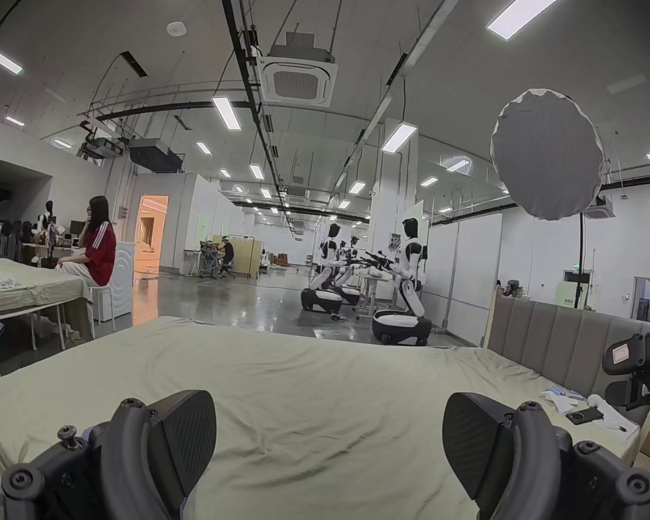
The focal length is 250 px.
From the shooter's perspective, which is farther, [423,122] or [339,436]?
[423,122]

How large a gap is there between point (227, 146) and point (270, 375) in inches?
350.51

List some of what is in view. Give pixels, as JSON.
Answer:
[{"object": "round grey light diffuser", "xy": [548, 153]}]

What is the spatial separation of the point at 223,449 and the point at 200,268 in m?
7.339

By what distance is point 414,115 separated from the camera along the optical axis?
5.776 m

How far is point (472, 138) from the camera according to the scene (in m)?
6.025

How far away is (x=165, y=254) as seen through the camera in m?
6.529

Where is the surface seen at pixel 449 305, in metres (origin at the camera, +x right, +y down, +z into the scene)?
(1.947, 0.683, 3.492)

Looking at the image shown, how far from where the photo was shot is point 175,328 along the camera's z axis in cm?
101.2

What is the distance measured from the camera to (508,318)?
3.742ft

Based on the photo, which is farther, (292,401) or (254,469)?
(292,401)

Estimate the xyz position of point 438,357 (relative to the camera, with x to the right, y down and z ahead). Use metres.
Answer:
(0.568, 0.479, 1.087)

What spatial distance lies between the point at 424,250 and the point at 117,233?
8.043m

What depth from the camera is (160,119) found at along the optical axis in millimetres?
6021

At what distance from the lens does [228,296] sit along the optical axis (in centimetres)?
484.3

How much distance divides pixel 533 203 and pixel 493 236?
5.514 feet

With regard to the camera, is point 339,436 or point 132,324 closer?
point 339,436

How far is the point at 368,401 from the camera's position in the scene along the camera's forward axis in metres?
0.632
